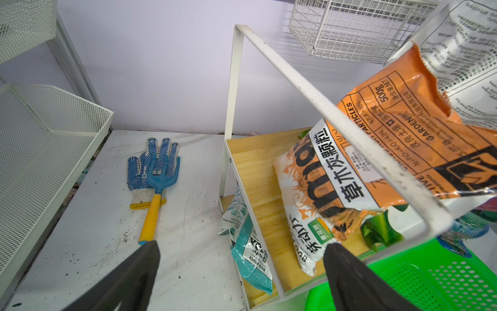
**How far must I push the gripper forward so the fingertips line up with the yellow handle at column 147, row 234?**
approx. 18 centimetres

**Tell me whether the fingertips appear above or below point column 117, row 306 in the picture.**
above

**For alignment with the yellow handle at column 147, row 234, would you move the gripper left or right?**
left

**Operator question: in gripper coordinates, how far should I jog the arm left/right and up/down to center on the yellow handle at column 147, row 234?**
19 centimetres to the left; 21 centimetres down

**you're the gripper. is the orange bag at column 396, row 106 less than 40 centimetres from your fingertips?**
yes

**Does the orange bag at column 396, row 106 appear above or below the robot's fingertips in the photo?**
above

